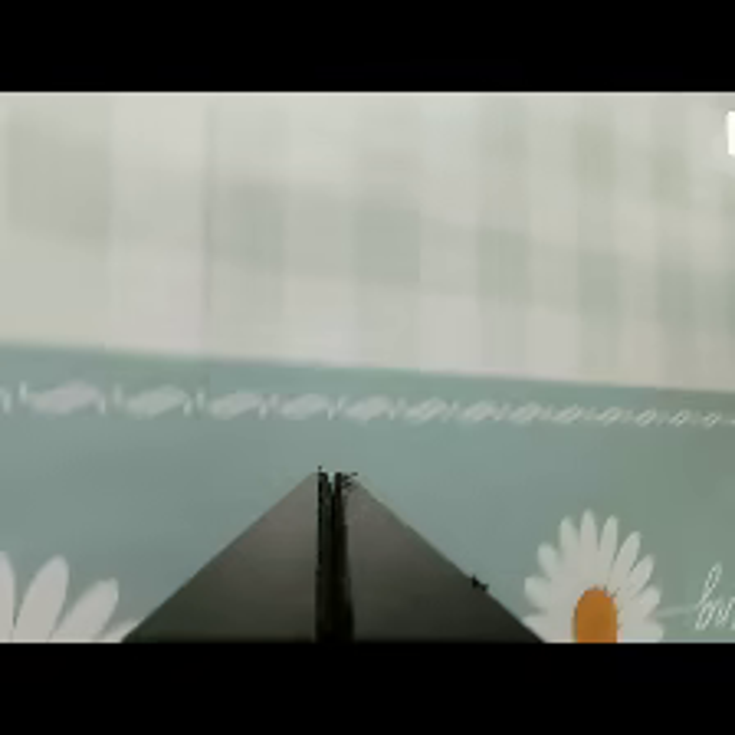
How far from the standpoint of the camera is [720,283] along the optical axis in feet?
1.785

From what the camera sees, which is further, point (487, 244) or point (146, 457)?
point (487, 244)

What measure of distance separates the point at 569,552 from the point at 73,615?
0.270 metres

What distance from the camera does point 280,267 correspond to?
0.351 m

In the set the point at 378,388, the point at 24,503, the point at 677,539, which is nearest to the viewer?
the point at 24,503

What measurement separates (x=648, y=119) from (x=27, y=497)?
1.457 feet

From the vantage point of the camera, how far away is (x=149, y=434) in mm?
312

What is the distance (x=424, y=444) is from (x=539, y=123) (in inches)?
8.10

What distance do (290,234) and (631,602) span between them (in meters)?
0.296

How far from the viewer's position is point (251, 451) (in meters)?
0.337

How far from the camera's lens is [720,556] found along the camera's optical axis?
0.513 meters

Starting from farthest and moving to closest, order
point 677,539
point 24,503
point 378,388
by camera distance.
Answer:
point 677,539, point 378,388, point 24,503

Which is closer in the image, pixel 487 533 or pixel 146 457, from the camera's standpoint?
pixel 146 457

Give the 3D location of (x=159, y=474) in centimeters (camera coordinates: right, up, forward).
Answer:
(-7.3, -3.7, 31.3)

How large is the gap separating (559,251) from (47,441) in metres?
0.303

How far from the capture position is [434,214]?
404mm

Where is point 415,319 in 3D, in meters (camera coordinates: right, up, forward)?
(0.036, 0.030, 0.392)

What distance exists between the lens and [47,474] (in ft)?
0.951

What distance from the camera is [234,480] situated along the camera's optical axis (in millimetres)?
331

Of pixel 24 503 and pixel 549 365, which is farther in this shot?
pixel 549 365

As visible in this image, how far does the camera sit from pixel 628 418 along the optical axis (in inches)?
18.82

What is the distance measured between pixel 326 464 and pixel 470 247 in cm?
14.5

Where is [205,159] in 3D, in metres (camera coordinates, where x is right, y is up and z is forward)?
(-0.058, 0.094, 0.334)
